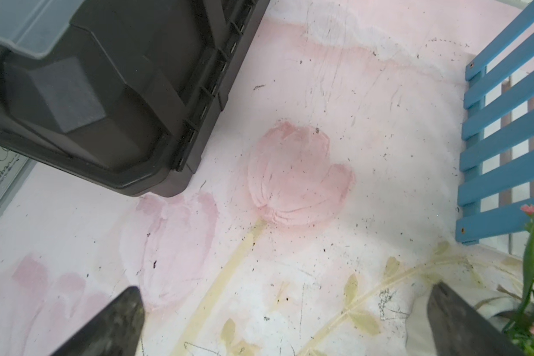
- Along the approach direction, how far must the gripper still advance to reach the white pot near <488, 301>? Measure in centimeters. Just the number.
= 7.2
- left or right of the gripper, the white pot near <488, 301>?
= right
